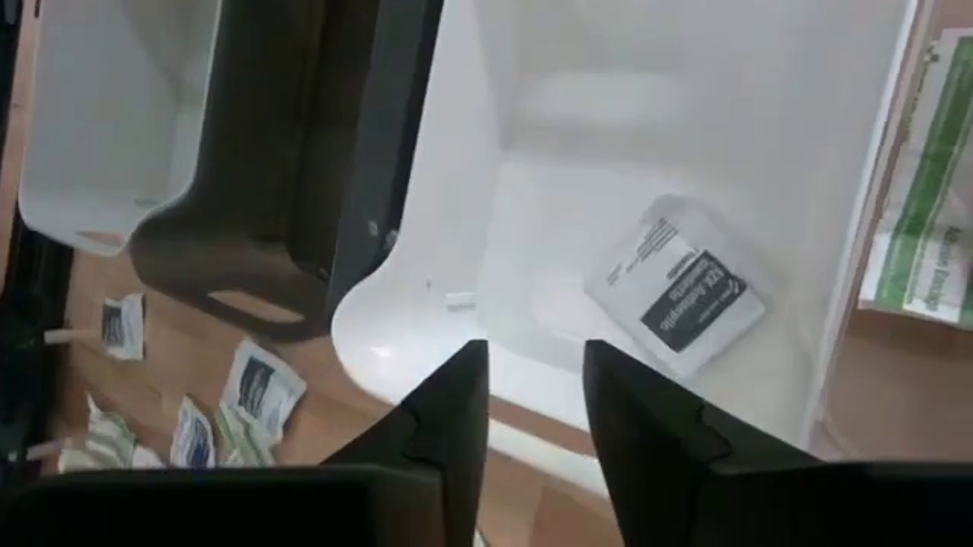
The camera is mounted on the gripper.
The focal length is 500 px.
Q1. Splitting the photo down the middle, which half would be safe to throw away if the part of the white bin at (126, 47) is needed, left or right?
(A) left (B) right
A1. B

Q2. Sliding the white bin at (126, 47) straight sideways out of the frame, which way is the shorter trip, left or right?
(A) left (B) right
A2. A

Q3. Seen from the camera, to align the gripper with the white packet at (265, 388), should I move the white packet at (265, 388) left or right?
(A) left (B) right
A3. B

